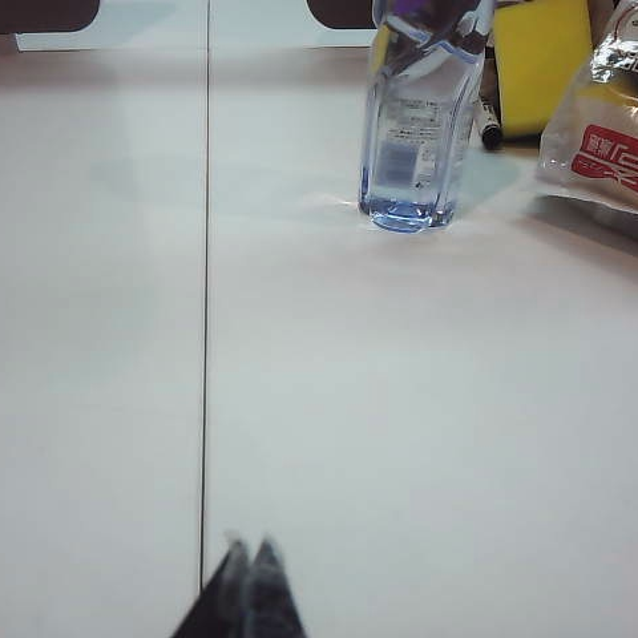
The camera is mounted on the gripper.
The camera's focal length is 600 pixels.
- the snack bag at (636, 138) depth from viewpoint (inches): 13
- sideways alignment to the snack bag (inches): 7 to the right
